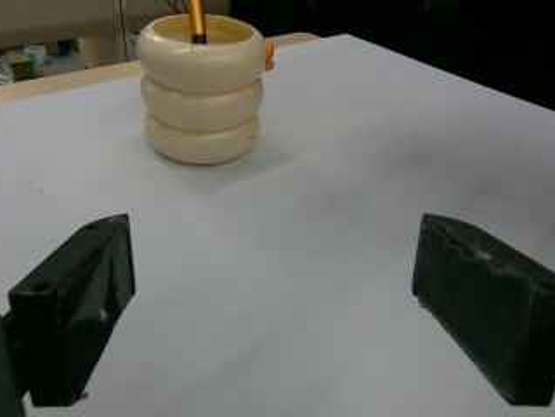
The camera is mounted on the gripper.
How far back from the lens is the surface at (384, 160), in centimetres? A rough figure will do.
Depth: 37 centimetres.

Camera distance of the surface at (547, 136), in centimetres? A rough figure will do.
Looks like 44 centimetres.

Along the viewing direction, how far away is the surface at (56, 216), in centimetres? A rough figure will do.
Roughly 25 centimetres from the viewpoint.

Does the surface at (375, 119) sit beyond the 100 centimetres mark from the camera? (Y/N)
N

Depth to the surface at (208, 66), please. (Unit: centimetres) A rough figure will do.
Looks like 26 centimetres.

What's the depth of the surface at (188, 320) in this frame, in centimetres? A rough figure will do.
That's 21 centimetres.

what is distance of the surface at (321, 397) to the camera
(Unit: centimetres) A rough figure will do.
Depth: 19 centimetres.

